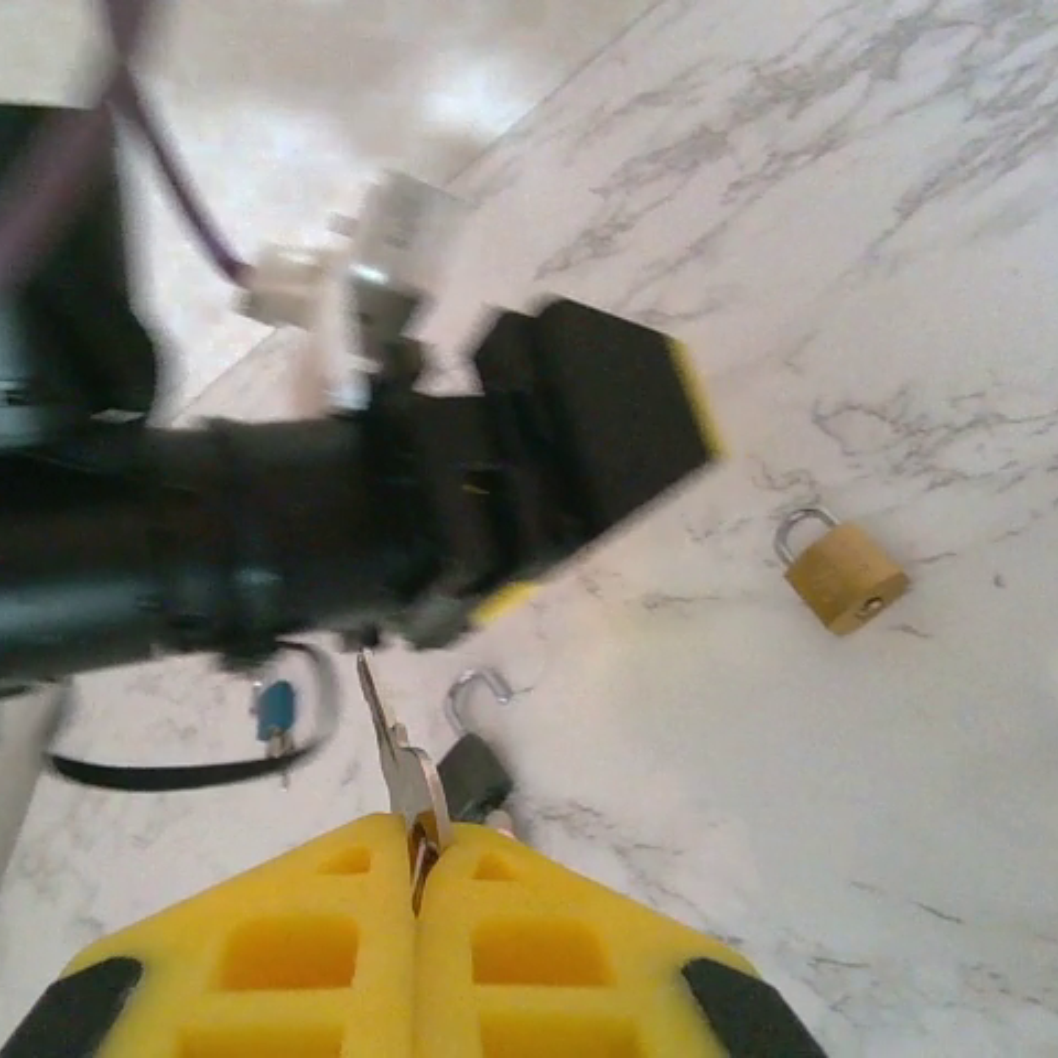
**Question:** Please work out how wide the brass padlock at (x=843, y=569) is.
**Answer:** Close to 2.5 centimeters.

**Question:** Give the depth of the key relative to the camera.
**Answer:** Looks like 10.0 centimeters.

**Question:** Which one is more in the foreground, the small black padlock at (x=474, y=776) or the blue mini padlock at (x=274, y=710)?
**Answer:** Looks like the small black padlock.

